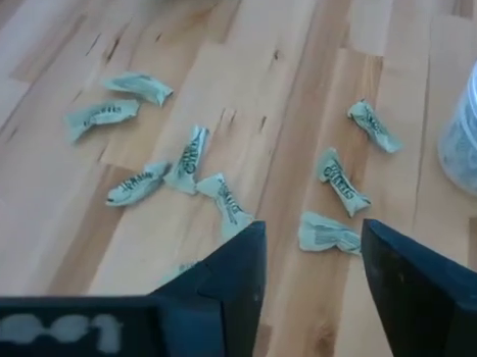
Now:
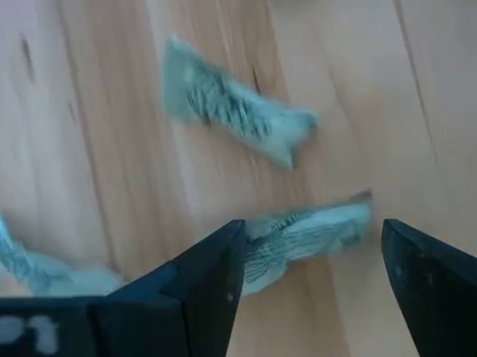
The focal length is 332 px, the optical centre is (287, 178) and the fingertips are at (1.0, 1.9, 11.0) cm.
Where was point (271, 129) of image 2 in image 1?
[352, 197]
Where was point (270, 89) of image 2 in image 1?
[355, 184]
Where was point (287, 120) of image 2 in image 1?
[358, 198]
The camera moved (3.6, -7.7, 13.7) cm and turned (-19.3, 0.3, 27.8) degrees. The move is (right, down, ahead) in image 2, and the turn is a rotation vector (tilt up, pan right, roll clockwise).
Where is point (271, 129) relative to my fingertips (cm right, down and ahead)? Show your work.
Match in image 1: (352, 197)
Lens distortion: small
With the camera's turn undone = (352, 197) rotated by (19.3, -0.3, -27.8) degrees = (327, 53)
Parallax in y = 53 − 129 = -76 px
Pixels from centre = 53 − 178 = -125 px
Depth = (focal length × move down − pixels from centre × move ahead) / parallax = (332 × (-7.7) − (-125) × 13.7) / (-76) = (-2556.4 − (-1712.5)) / (-76) = -843.9 / (-76) = 11.1 cm
Right of the camera = (x − centre x) × depth / focal length = (271 − 287) × 11.1 / 332 = -0.5 cm
Down from the camera = (y − centre y) × depth / focal length = (129 − 178) × 11.1 / 332 = -1.6 cm
Offset = (right, down, depth) − fingertips = (-0.5, -1.6, 11.1) − (1.0, 1.9, 11.0) = (-1.5, -3.5, 0.1) cm
Between the fingers? no
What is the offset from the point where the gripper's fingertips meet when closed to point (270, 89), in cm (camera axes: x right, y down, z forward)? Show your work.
Match in image 1: (355, 184)
Lens distortion: too large to triangulate
Estimated depth ≈ 11.8 cm
Right of the camera = (x − centre x) × depth / focal length = (270 − 287) × 11.8 / 332 = -0.6 cm
Down from the camera = (y − centre y) × depth / focal length = (89 − 178) × 11.8 / 332 = -3.2 cm
Offset = (right, down, depth) − fingertips = (-0.6, -3.2, 11.8) − (1.0, 1.9, 11.0) = (-1.6, -5.1, 0.8) cm
Between the fingers? no
